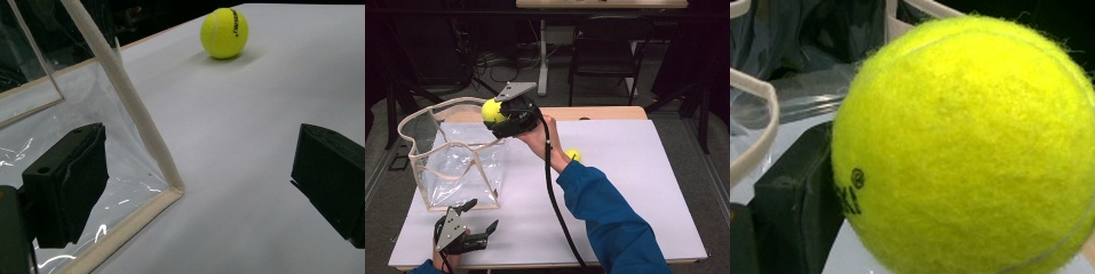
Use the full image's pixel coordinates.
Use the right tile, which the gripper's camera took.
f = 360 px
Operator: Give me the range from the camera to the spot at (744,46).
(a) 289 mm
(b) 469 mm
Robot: (a)
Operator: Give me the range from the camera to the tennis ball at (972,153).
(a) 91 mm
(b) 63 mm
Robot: (b)
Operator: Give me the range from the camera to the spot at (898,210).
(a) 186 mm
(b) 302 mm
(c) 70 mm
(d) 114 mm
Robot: (c)
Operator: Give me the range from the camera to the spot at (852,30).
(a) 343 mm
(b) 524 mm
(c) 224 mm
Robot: (a)
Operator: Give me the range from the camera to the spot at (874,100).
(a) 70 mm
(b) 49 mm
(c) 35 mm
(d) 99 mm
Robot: (a)
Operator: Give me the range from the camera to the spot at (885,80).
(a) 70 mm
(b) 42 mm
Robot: (a)
